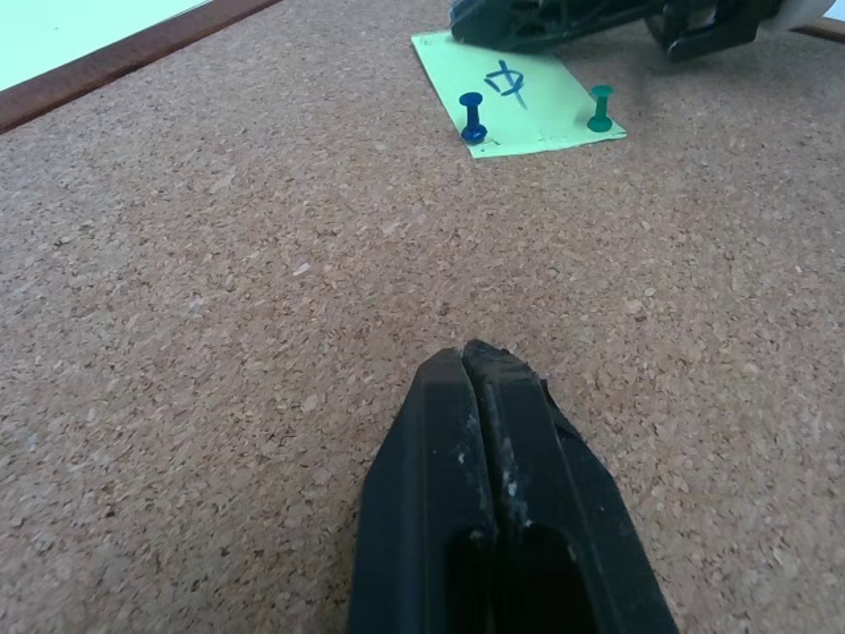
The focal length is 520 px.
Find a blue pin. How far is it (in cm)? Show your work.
Pixel: (470, 118)
Edges: (472, 93), (474, 144)
Span in the image = sqrt((474 - 472)^2 + (144 - 93)^2) = 51 px
Actual span ≈ 1.5 cm
Distance = focal length * actual span / span in the image = 520 * 1.5 / 51 = 15.3 cm
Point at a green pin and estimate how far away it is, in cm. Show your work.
Pixel: (601, 107)
Edges: (600, 85), (600, 132)
Span in the image = 132 - 85 = 47 px
Actual span ≈ 1.4 cm
Distance = focal length * actual span / span in the image = 520 * 1.4 / 47 = 15.5 cm
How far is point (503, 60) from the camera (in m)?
0.194
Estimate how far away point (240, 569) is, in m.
0.082
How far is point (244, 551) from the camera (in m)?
0.084
